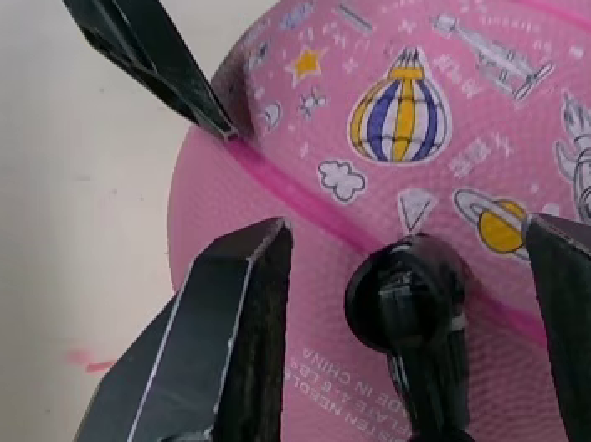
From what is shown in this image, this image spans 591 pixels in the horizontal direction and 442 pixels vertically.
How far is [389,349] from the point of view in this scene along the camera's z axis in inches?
4.18

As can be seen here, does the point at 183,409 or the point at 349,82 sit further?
the point at 349,82

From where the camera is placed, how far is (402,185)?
0.429ft

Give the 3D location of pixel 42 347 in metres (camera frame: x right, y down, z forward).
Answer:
(-0.102, 0.051, 0.273)

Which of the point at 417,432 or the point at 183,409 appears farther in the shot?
the point at 417,432

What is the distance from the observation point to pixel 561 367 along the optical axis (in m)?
0.09

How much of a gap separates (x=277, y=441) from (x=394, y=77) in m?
0.09

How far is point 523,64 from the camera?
0.14 m

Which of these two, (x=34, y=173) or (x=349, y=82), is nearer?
(x=349, y=82)

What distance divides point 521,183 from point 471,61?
0.03 m

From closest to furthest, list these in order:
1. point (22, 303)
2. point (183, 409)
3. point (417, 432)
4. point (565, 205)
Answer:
point (183, 409) → point (417, 432) → point (565, 205) → point (22, 303)

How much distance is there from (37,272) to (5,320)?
0.082 ft

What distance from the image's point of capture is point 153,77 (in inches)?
5.61

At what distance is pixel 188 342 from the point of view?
0.221ft

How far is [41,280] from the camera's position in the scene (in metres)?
0.29

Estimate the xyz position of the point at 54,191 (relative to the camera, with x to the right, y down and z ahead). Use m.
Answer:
(-0.116, -0.014, 0.323)

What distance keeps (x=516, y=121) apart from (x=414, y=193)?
0.03 meters

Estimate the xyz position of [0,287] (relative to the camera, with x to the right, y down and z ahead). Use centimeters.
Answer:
(-12.6, 2.8, 28.9)

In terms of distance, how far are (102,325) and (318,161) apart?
0.17 m

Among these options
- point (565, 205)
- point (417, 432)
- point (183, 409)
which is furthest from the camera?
point (565, 205)

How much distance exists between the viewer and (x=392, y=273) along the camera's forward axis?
4.09 inches

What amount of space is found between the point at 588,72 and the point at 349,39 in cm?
5.5

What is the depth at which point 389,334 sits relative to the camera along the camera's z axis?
104 mm
